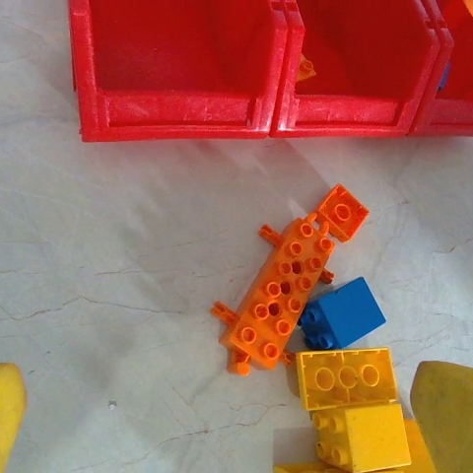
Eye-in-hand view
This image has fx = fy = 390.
**Question:** Which is nearer to bumping into the bottom border of the picture: the orange lego seen at (341,211) or the yellow brick seen at (361,439)?
**Answer:** the yellow brick

**Question:** Does the orange lego seen at (341,211) come before or after the image centre in a right-to-left scan?
**Answer:** before

**Question:** Reading the photo row by row from the bottom, which of the orange lego seen at (341,211) or the blue brick seen at (336,319) would you reach first?
**Answer:** the blue brick

**Question:** Panning which way, right or left, would be a mistake if you want the yellow brick seen at (361,439) centred in the shot?
**Answer:** left

**Question:** Which of right or left would make the claim 'the orange lego seen at (341,211) isn't on the gripper's ___' a lie, judging by the camera view?
**Answer:** right

